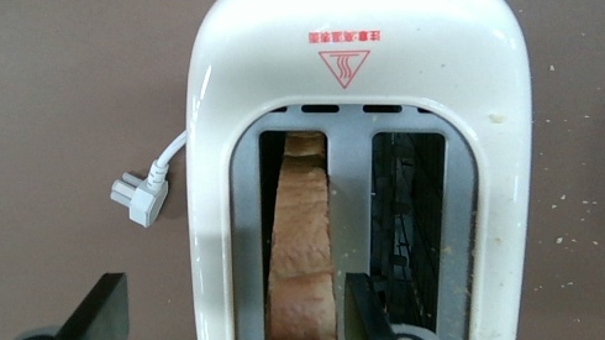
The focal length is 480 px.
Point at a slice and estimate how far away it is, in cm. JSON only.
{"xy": [301, 241], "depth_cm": 14.4}
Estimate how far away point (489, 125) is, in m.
0.160
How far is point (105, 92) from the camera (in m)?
0.357
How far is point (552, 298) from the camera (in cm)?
33.3
